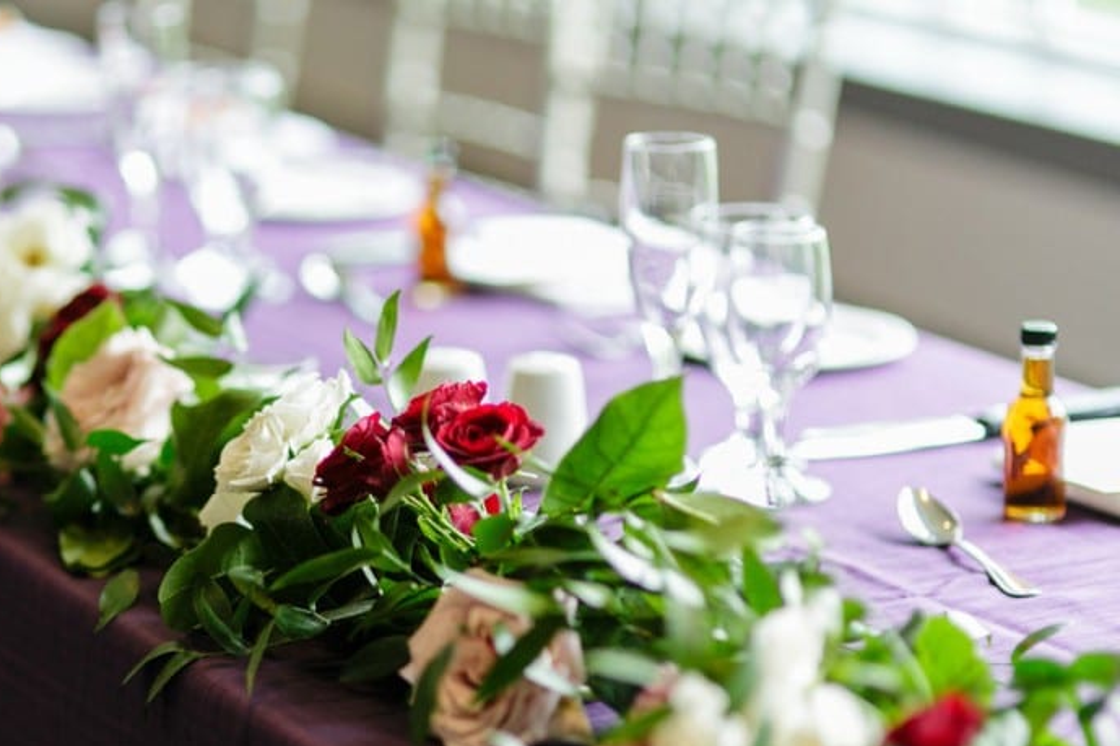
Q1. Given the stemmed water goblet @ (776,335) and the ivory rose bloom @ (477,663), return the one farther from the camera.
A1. The stemmed water goblet.

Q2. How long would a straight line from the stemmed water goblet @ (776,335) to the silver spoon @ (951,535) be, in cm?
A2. 14.7 cm.

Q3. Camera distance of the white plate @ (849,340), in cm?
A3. 245.4 cm.

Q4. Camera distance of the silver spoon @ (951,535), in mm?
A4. 2010 mm.

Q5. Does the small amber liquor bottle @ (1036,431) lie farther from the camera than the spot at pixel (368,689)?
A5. Yes.

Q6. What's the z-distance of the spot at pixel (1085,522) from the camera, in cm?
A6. 205.1 cm.

